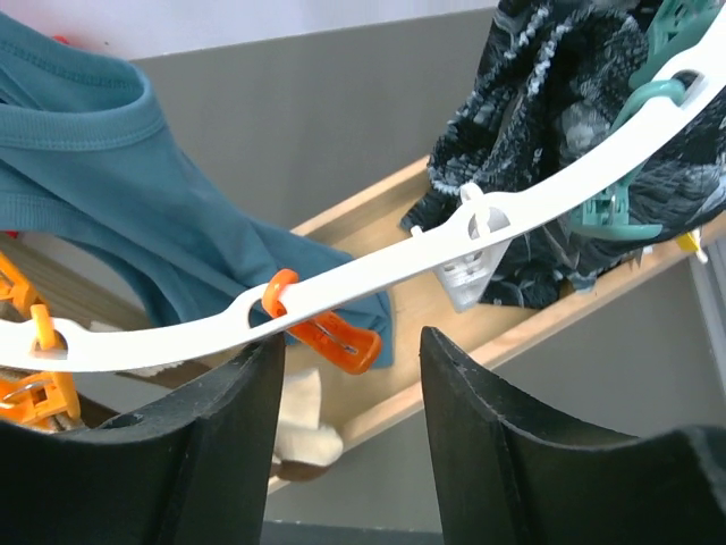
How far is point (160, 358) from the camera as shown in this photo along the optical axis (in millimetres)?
117

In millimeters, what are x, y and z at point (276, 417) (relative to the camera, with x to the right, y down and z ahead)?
(-25, 41, 130)

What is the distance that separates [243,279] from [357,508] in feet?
0.855

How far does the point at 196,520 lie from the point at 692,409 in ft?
1.648

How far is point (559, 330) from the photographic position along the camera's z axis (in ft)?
1.538

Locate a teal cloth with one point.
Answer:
[135, 193]

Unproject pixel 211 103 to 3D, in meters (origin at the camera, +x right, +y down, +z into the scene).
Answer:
(-0.240, -0.273, 0.700)

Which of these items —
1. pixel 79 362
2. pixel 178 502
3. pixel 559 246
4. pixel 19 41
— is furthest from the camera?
pixel 559 246

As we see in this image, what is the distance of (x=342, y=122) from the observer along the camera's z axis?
63.6cm

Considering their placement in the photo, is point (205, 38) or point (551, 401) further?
point (205, 38)

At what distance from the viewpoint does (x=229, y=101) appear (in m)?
0.694

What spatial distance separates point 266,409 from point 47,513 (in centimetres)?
7.5

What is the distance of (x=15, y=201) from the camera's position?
0.682 ft

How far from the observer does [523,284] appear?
0.474 metres

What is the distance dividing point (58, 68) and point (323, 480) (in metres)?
0.407

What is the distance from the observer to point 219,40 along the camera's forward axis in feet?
2.450

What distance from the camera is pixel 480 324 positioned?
48.3cm

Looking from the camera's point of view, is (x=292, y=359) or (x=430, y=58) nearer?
(x=292, y=359)
